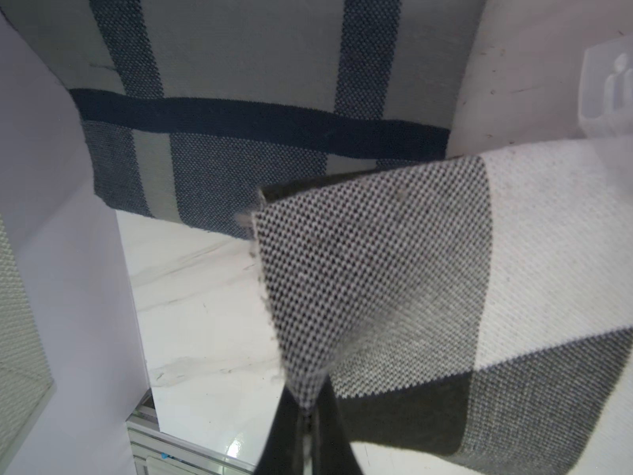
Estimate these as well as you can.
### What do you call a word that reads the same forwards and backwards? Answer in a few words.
A palindrome

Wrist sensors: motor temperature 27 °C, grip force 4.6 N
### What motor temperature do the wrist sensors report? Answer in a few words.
27 °C

### How far is the spot at pixel (567, 434) from where the picture was taken? Roughly is fine.
12 cm.

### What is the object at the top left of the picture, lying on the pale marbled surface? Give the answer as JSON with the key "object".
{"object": "cloth"}

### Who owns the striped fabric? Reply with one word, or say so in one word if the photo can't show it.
Unknown

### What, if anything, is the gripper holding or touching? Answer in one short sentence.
It is gripping the corner of a black-and-white checked cloth.

